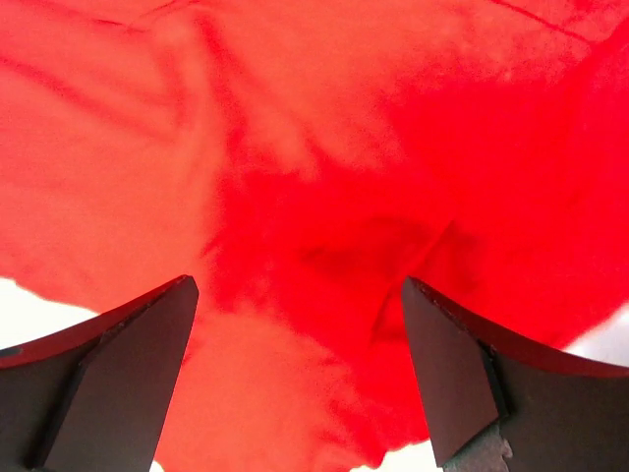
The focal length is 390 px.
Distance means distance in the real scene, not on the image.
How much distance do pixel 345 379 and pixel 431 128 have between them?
0.160 meters

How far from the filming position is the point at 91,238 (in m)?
0.266

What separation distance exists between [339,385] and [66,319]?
0.227 m

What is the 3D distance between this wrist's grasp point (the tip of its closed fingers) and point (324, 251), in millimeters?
70

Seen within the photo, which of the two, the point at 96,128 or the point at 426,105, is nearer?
the point at 426,105

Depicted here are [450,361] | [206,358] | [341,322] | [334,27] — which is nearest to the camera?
[450,361]

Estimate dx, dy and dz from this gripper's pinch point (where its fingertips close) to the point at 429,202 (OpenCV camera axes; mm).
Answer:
(63, -36, 40)

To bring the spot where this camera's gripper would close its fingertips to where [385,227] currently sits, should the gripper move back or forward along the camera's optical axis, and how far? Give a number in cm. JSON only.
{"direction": "forward", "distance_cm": 5.2}

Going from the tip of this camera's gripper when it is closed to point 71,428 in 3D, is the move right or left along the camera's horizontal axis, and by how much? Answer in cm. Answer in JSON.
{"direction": "left", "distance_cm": 4.1}

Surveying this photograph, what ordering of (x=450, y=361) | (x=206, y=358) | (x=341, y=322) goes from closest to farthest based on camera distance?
(x=450, y=361), (x=341, y=322), (x=206, y=358)

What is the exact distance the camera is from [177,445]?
329 mm

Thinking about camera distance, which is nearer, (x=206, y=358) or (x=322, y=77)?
(x=322, y=77)

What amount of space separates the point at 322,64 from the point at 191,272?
15.1cm

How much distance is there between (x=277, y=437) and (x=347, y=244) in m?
0.169

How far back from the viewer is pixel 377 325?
0.738 feet

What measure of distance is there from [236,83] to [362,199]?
88 mm

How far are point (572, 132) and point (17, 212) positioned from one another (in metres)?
0.349

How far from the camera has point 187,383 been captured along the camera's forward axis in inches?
11.56

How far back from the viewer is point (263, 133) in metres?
0.202

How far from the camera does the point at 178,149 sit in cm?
22.1

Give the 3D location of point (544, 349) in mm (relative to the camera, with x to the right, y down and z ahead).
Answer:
(49, 23, 81)

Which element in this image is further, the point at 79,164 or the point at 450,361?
the point at 79,164

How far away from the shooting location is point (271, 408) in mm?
277

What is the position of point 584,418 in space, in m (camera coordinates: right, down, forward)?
(0.038, 0.025, 0.053)

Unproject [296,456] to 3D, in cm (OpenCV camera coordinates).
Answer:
(-1.4, 16.2, 28.9)

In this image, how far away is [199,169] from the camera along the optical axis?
0.221 metres

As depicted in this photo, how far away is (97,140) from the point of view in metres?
0.235
